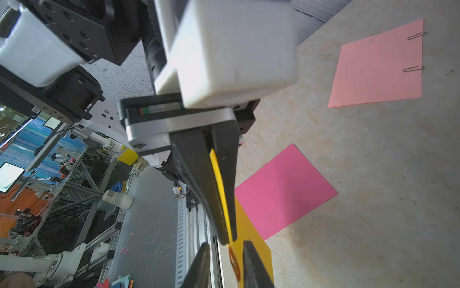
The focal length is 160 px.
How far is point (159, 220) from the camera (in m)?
0.575
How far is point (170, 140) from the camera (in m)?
0.100
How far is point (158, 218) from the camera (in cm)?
58.6
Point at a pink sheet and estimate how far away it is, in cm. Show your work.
Pixel: (286, 189)
Opposite edges: (263, 166), (301, 217)
Span in pixels = √((301 − 263)² + (217 − 166)²) = 64 px
Real span ≈ 14.0 cm
Distance from the camera = focal length × real span ÷ span in pixels = 160 × 14.0 ÷ 64 = 35.0 cm
